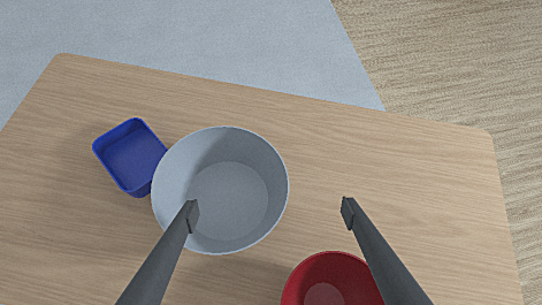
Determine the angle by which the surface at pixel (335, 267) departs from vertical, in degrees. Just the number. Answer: 35
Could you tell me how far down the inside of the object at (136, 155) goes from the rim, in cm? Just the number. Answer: 1.9
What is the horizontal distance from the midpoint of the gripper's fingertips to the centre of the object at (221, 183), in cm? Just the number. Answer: 5.2
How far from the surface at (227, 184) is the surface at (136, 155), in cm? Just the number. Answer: 11.0
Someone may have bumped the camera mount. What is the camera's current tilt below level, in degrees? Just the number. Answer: 62
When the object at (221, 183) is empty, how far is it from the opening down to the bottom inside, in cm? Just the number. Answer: 4.7
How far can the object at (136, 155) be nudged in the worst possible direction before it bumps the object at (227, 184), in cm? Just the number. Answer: 1.1
